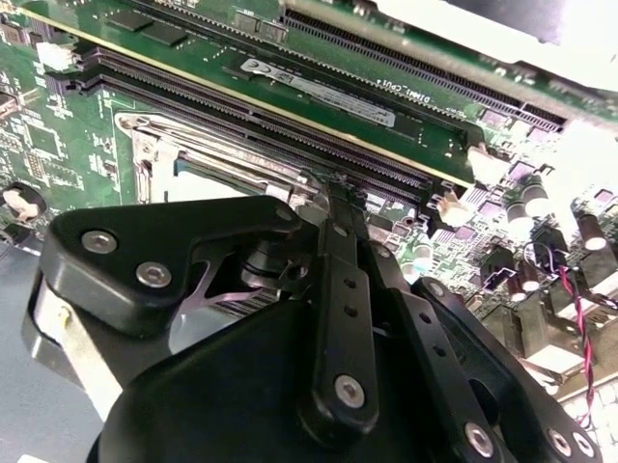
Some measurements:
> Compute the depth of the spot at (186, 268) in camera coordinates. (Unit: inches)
The spot at (186, 268) sits about 3.0 in away.
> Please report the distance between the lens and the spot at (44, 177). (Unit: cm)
Estimated at 19.9 cm.
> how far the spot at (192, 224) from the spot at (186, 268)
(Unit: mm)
15 mm
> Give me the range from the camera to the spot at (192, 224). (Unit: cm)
The camera is 9.0 cm from the spot at (192, 224).
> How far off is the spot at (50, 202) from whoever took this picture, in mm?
The spot at (50, 202) sits about 213 mm away.
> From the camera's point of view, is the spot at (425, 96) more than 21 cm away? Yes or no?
no
